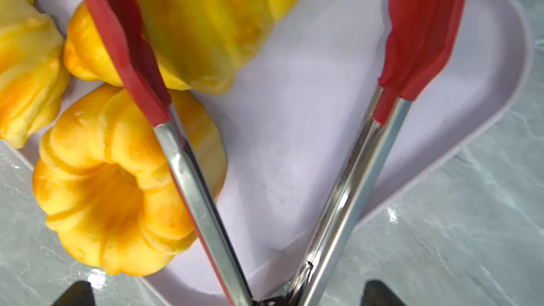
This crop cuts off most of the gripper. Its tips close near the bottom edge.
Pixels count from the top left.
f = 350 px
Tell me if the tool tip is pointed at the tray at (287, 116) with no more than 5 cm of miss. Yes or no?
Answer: Yes.
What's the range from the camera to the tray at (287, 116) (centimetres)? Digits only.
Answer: 17.5
